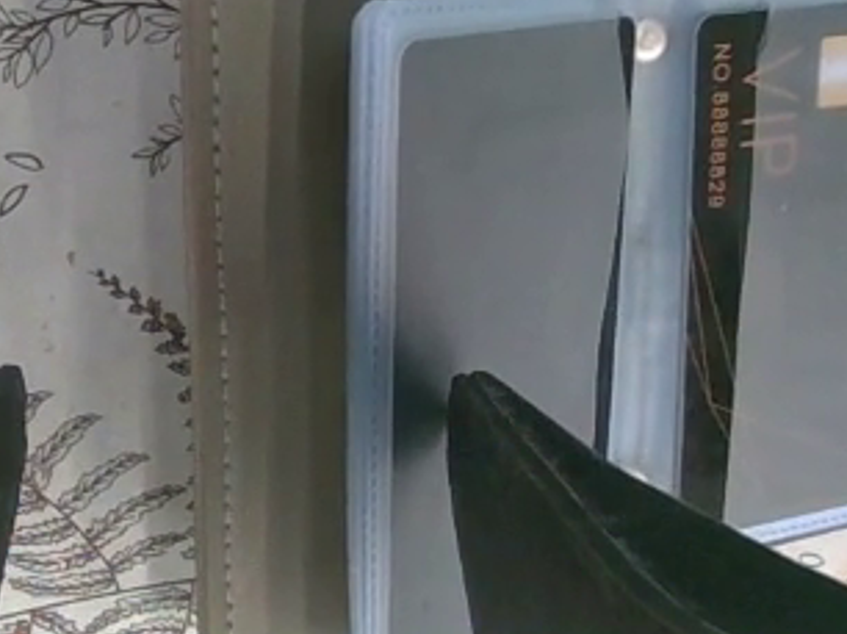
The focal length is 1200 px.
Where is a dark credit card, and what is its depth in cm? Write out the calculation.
Location: (831, 156)
Opposite edges: (822, 511), (840, 7)
Size in pixels = sqrt((840 - 822)^2 + (511 - 7)^2) = 504 px
Actual size: about 8.4 cm
Depth = focal length * actual size / size in pixels = 1200 * 8.4 / 504 = 20.0 cm
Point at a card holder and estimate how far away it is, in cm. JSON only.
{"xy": [269, 6], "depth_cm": 13.8}
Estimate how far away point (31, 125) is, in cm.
15.9
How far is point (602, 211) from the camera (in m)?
0.17
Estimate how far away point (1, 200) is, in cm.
16.0
